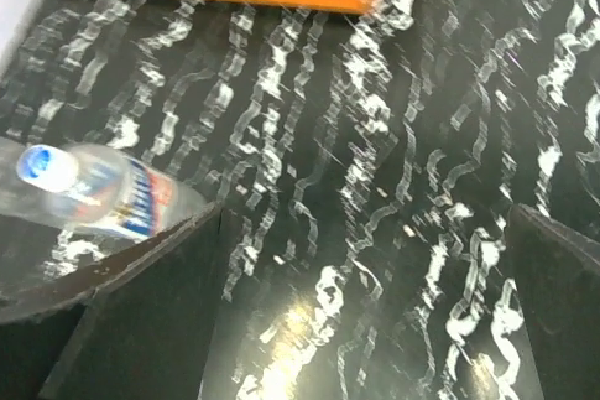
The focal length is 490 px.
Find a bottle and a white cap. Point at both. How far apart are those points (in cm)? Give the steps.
Bottle: at (85, 187), depth ≈ 36.6 cm
White cap: at (50, 169), depth ≈ 34.5 cm
Offset across the image ≈ 2.1 cm
Depth offset = 36.6 − 34.5 = 2.1 cm
Total distance = √(offset across the image² + depth offset²) = √(2.1² + 2.1²) = 3.0 cm
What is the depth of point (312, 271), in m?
0.486
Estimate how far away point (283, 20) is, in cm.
60.0
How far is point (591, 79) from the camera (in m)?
0.503
